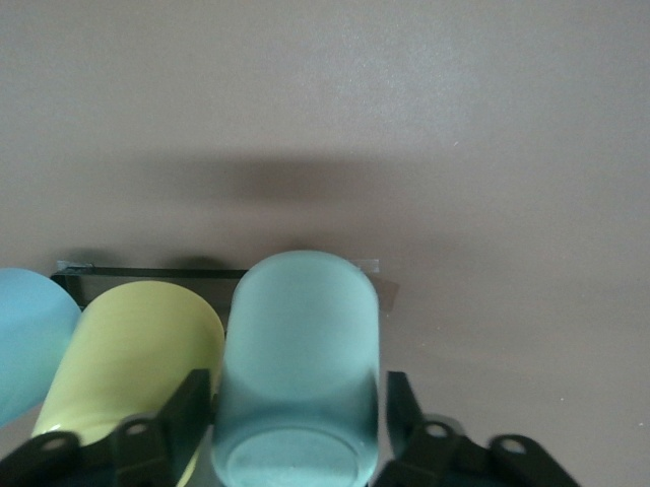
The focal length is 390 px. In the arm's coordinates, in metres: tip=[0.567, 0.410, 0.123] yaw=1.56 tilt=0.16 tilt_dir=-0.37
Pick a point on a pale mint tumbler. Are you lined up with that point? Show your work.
Pale mint tumbler: at (297, 421)
Spot straight below the gripper: (301, 387)
Gap right in the image ≈ 0.004 m
Gap up in the image ≈ 0.018 m, ignoring height (the point only appears below the landing spot because of the viewpoint)
Image right, in the arm's axes = (cos(yaw), sin(yaw)) = (cos(1.56), sin(1.56)) = (0.011, 1.000)
Image up, in the arm's axes = (-sin(yaw), cos(yaw)) = (-1.000, 0.011)
Move = gap right * image right + gap up * image up = 0.004 * (0.011, 1.000) + 0.018 * (-1.000, 0.011) = (-0.018, 0.004) m
New position = tip + move = (0.567, 0.410) + (-0.018, 0.004) = (0.549, 0.414) m
Length of the move = sqrt((-0.018)^2 + 0.004^2) = 0.018 m
Lined up (within 0.02 m)? 0.018 < 0.02, so yes
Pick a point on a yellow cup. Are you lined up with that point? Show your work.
Yellow cup: at (147, 332)
Spot straight below the gripper: (301, 387)
Gap right in the image ≈ -0.068 m
Gap up in the image ≈ 0.019 m
Image right, in the arm's axes = (cos(yaw), sin(yaw)) = (cos(1.56), sin(1.56)) = (0.011, 1.000)
Image up, in the arm's axes = (-sin(yaw), cos(yaw)) = (-1.000, 0.011)
Move = gap right * image right + gap up * image up = -0.068 * (0.011, 1.000) + 0.019 * (-1.000, 0.011) = (-0.020, -0.068) m
New position = tip + move = (0.567, 0.410) + (-0.020, -0.068) = (0.547, 0.342) m
Length of the move = sqrt((-0.020)^2 + (-0.068)^2) = 0.071 m
Lined up (within 0.02 m)? 0.071 >= 0.02, so no
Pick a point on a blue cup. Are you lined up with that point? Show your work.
Blue cup: at (39, 314)
Spot straight below the gripper: (301, 387)
Gap right in the image ≈ -0.130 m
Gap up in the image ≈ 0.020 m
Image right, in the arm's axes = (cos(yaw), sin(yaw)) = (cos(1.56), sin(1.56)) = (0.011, 1.000)
Image up, in the arm's axes = (-sin(yaw), cos(yaw)) = (-1.000, 0.011)
Move = gap right * image right + gap up * image up = -0.130 * (0.011, 1.000) + 0.020 * (-1.000, 0.011) = (-0.021, -0.130) m
New position = tip + move = (0.567, 0.410) + (-0.021, -0.130) = (0.546, 0.280) m
Length of the move = sqrt((-0.021)^2 + (-0.130)^2) = 0.132 m
Lined up (within 0.02 m)? 0.132 >= 0.02, so no
